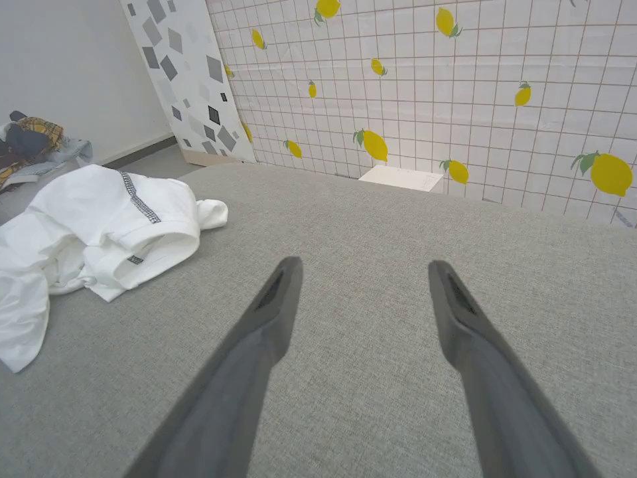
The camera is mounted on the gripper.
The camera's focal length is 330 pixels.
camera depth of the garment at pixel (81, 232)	0.32 m
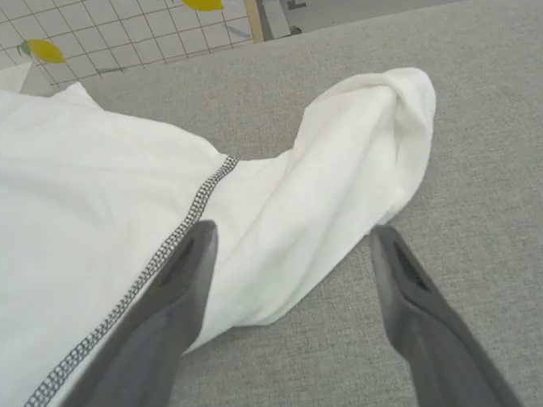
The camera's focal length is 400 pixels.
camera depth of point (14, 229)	0.23 m
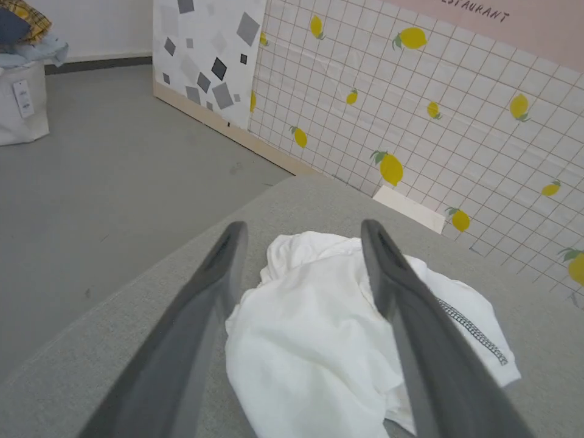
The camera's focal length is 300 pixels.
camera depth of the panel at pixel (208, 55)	1.12 m
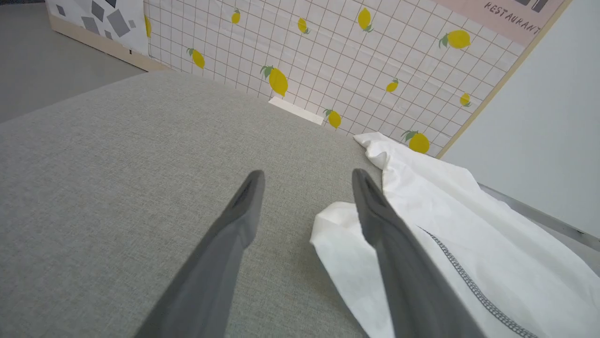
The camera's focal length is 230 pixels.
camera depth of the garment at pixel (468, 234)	0.29 m
